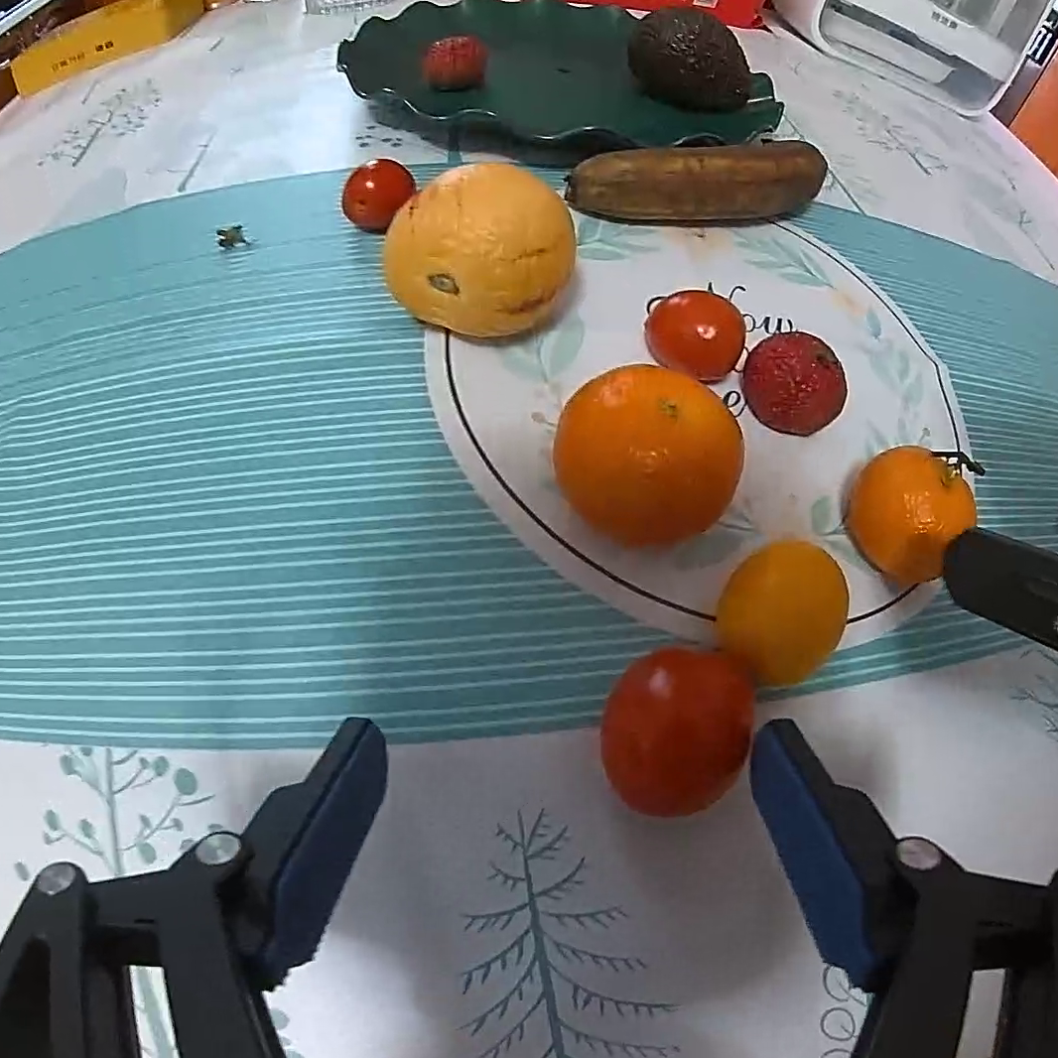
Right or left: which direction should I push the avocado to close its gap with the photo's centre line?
Left.
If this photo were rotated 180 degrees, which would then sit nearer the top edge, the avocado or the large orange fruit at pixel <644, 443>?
The large orange fruit.
